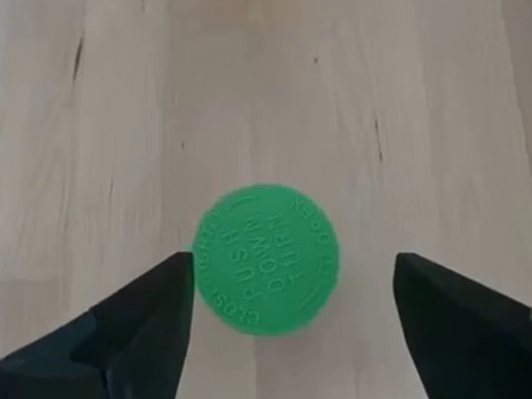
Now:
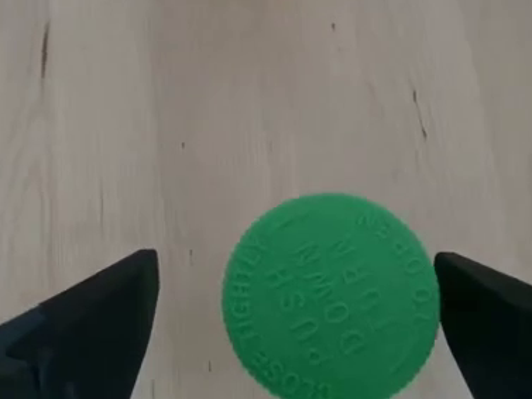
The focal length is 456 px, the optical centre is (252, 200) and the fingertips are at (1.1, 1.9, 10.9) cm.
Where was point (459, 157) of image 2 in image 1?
[407, 178]
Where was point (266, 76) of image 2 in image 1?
[255, 96]
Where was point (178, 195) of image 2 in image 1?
[174, 186]
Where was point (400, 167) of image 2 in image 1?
[357, 181]
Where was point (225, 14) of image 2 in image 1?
[228, 41]
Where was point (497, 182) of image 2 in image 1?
[436, 201]
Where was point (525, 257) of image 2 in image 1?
[457, 260]
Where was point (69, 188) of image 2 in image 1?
[86, 174]
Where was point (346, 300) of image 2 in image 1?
[275, 257]
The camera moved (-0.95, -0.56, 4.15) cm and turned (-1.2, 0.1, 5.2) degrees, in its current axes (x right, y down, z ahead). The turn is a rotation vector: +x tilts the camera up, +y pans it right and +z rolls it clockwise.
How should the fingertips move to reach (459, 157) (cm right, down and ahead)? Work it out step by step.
Match in image 1: (407, 178)
Lens distortion: small
Without the rotation = (407, 178) rotated by (1.2, -0.1, -5.2) degrees = (403, 155)
Shift in x = 403 − 459 = -56 px
Pixels from centre = 403 − 252 = 151 px
Depth = (focal length × move right − pixels from centre × move ahead) / shift = (456 × (-0.95) − 151 × 4.15) / (-56) = (-433.2 − 626.65) / (-56) = -1059.85 / (-56) = 18.9 cm
Right of the camera = (x − centre x) × depth / focal length = (459 − 252) × 18.9 / 456 = 8.6 cm
Down from the camera = (y − centre y) × depth / focal length = (157 − 200) × 18.9 / 456 = -1.8 cm
Offset = (right, down, depth) − fingertips = (8.6, -1.8, 18.9) − (1.1, 1.9, 10.9) = (7.5, -3.7, 8.0) cm
If I closed now, would that point be between the fingertips? no
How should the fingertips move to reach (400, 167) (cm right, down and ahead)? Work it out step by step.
Match in image 1: (357, 181)
Lens distortion: small
Without the rotation = (357, 181) rotated by (1.2, -0.1, -5.2) degrees = (354, 162)
Shift in x = 354 − 400 = -46 px
Pixels from centre = 354 − 252 = 102 px
Depth = (focal length × move right − pixels from centre × move ahead) / shift = (456 × (-0.95) − 102 × 4.15) / (-46) = (-433.2 − 423.3) / (-46) = -856.5 / (-46) = 18.6 cm
Right of the camera = (x − centre x) × depth / focal length = (400 − 252) × 18.6 / 456 = 6.0 cm
Down from the camera = (y − centre y) × depth / focal length = (167 − 200) × 18.6 / 456 = -1.3 cm
Offset = (right, down, depth) − fingertips = (6.0, -1.3, 18.6) − (1.1, 1.9, 10.9) = (4.9, -3.2, 7.7) cm
If I closed now, would that point be between the fingertips? no
